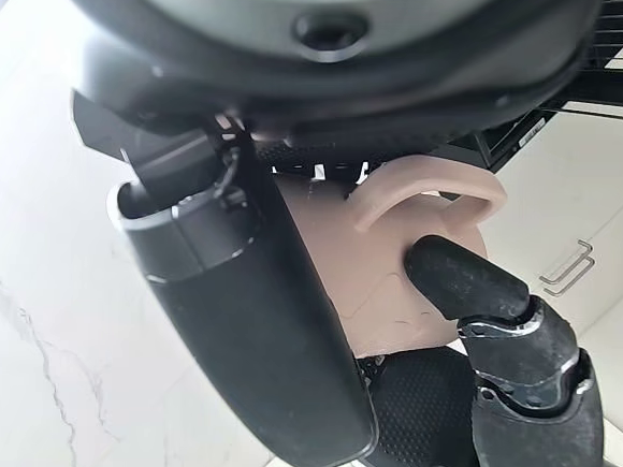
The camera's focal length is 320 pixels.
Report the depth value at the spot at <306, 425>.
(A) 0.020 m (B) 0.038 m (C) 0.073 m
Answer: (C)
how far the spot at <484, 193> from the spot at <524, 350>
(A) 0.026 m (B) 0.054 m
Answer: (B)
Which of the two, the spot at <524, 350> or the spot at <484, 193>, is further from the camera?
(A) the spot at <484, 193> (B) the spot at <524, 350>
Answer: (A)
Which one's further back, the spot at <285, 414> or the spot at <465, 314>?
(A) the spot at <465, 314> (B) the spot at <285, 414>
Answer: (A)
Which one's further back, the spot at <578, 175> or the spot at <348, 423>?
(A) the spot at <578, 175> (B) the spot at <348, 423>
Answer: (A)
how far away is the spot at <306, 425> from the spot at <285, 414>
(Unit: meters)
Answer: 0.006 m
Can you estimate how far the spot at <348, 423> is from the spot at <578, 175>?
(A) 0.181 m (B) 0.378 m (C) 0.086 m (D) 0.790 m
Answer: (D)
